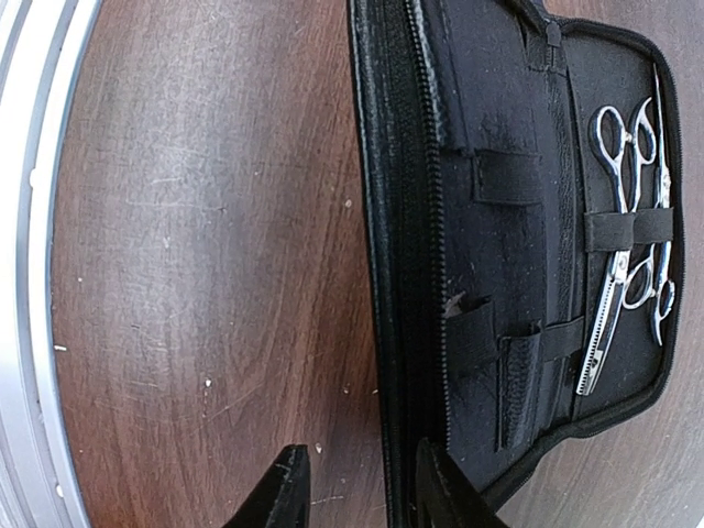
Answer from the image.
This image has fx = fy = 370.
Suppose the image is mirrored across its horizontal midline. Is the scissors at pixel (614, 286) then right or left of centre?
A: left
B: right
B
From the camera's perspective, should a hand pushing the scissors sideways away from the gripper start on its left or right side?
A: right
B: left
B
